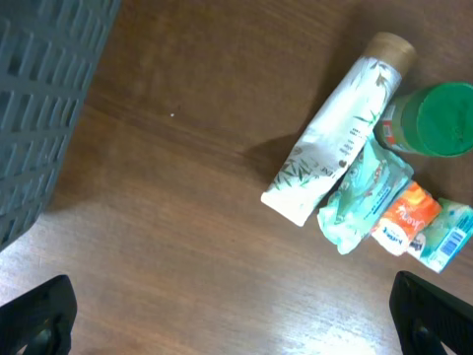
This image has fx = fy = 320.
<question>how far is the grey basket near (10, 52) away from the gripper tips</question>
<answer>17.7cm</answer>
<question>How far is the lid near (452, 119) from where the fingertips are?</question>
<answer>28.1cm</answer>
<question>In this image, how far are the gripper's fingertips from the blue-green packet near (439, 242)?</question>
<answer>32.4cm</answer>
